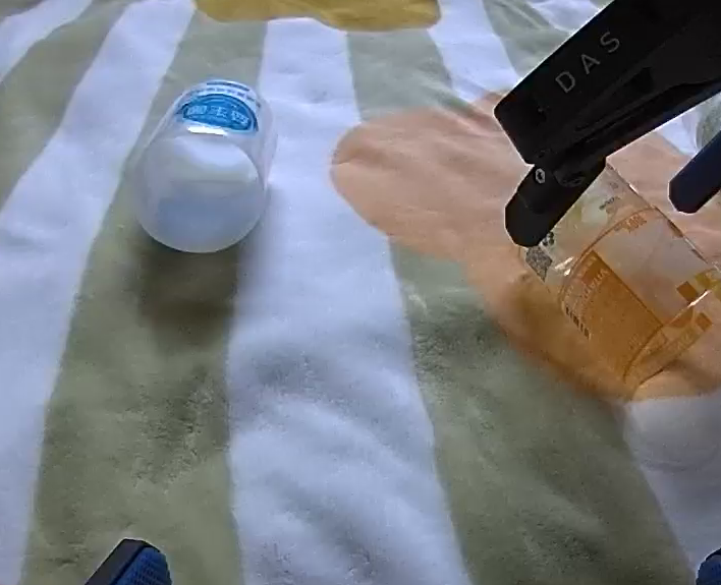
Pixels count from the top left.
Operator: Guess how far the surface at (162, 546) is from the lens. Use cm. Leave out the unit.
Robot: 16.8
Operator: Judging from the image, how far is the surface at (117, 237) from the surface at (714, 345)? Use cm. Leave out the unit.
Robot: 27.7
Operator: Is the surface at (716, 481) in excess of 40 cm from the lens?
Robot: no
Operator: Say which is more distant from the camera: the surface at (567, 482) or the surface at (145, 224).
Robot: surface at (145, 224)
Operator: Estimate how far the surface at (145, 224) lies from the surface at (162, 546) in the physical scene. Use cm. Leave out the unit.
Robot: 15.0
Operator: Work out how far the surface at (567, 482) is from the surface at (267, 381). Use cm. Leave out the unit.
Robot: 10.9
